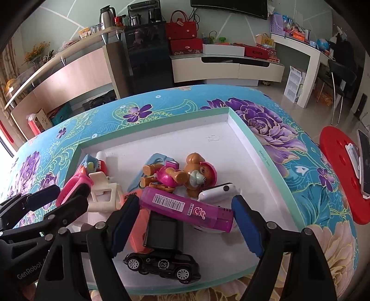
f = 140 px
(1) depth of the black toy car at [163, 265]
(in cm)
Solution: 9.6cm.
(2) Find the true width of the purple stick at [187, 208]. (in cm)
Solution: 2.0cm.
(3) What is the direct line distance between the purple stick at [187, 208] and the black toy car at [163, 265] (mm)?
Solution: 57mm.
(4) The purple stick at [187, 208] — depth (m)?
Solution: 0.109m.
